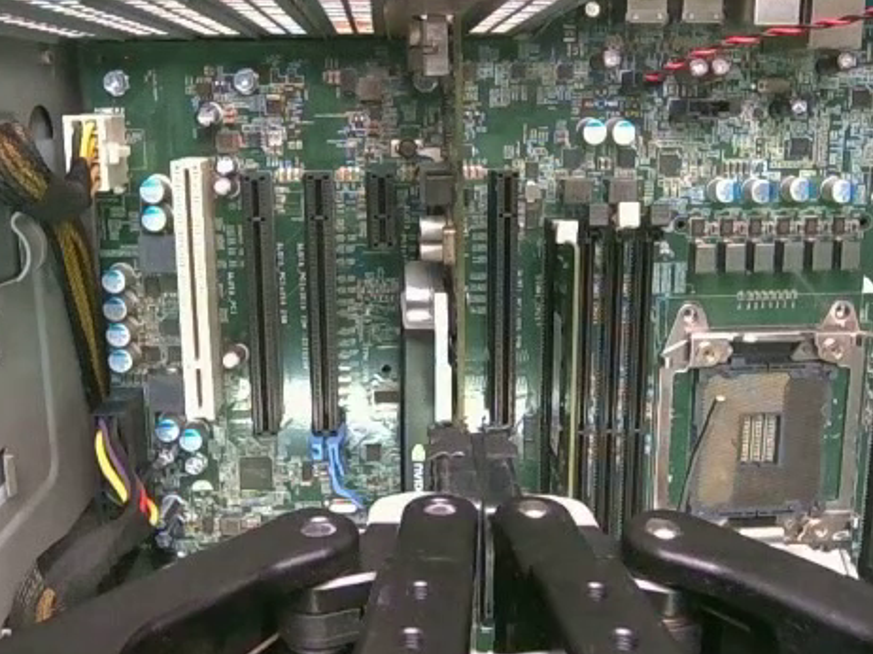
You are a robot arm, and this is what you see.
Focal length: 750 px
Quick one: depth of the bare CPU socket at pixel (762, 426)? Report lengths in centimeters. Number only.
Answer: 26.8
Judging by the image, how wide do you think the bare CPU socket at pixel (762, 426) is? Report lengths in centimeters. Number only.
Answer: 4.8
